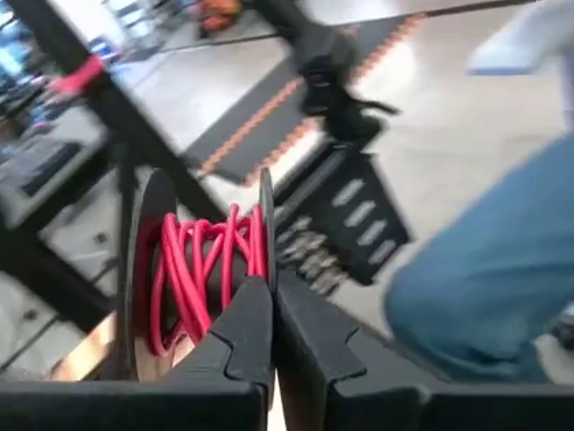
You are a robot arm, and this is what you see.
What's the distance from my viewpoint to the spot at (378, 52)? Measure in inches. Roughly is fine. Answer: It's 101 inches away.
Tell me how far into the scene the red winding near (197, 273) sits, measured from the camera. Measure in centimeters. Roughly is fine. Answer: About 13 centimeters from the camera.
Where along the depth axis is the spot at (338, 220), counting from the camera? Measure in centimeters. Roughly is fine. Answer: Maybe 64 centimeters.
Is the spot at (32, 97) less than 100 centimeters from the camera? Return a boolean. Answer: False
